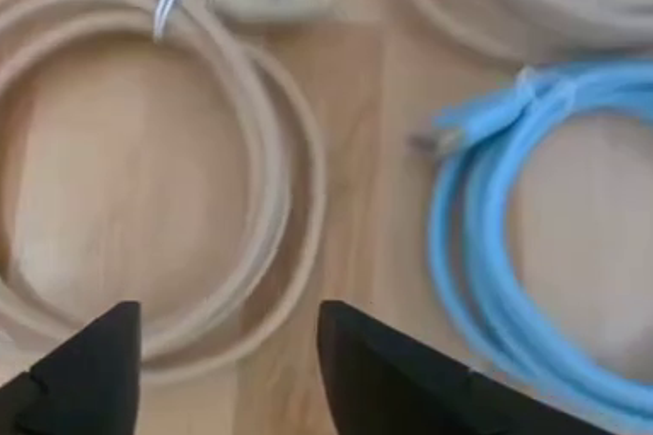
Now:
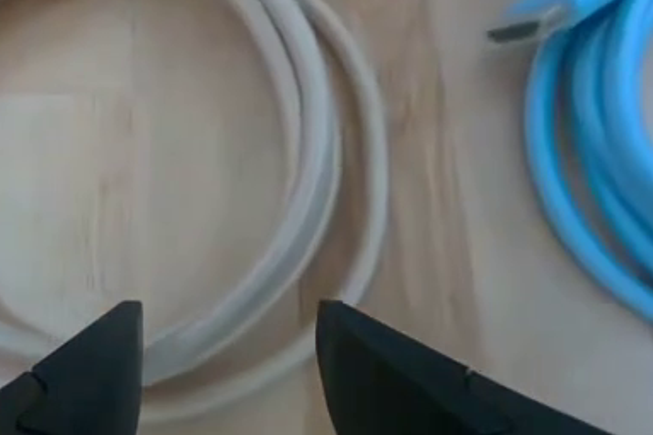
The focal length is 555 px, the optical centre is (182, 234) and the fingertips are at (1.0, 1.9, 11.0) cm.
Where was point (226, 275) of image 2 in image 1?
[196, 288]
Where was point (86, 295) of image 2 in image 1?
[93, 290]
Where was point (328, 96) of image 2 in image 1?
[281, 167]
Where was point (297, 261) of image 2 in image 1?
[248, 285]
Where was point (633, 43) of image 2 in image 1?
[507, 171]
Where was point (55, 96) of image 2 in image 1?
[84, 137]
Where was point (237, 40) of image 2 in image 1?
[225, 110]
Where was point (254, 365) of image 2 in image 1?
[206, 357]
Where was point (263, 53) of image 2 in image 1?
[241, 126]
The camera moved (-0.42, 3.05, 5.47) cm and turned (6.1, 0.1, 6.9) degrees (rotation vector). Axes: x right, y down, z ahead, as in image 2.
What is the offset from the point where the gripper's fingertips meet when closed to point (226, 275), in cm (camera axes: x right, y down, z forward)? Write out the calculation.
In image 1: (196, 288)
Lens distortion: small
With the camera's turn undone = (196, 288) rotated by (-6.1, -0.1, -6.9) degrees = (205, 346)
Disparity in y = 346 - 275 = 71 px
Pixels from centre = 346 - 234 = 112 px
Depth = (focal length × move down - pixels from centre × move ahead) / disparity = (555 × 3.05 - 112 × 5.47) / 71 = (1692.75 - 612.64) / 71 = 1080.11 / 71 = 15.2 cm
Right of the camera = (x - centre x) × depth / focal length = (226 - 182) × 15.2 / 555 = 1.2 cm
Down from the camera = (y - centre y) × depth / focal length = (275 - 234) × 15.2 / 555 = 1.1 cm
Offset = (right, down, depth) - fingertips = (1.2, 1.1, 15.2) - (1.0, 1.9, 11.0) = (0.2, -0.8, 4.2) cm
Between the fingers? no
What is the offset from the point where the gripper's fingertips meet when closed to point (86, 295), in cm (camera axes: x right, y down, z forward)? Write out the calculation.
In image 1: (93, 290)
Lens distortion: small
With the camera's turn undone = (93, 290) rotated by (-6.1, -0.1, -6.9) degrees = (102, 361)
Disparity in y = 361 - 295 = 66 px
Pixels from centre = 361 - 234 = 127 px
Depth = (focal length × move down - pixels from centre × move ahead) / disparity = (555 × 3.05 - 127 × 5.47) / 66 = (1692.75 - 694.69) / 66 = 998.06 / 66 = 15.1 cm
Right of the camera = (x - centre x) × depth / focal length = (86 - 182) × 15.1 / 555 = -2.6 cm
Down from the camera = (y - centre y) × depth / focal length = (295 - 234) × 15.1 / 555 = 1.7 cm
Offset = (right, down, depth) - fingertips = (-2.6, 1.7, 15.1) - (1.0, 1.9, 11.0) = (-3.6, -0.2, 4.1) cm
Between the fingers? no
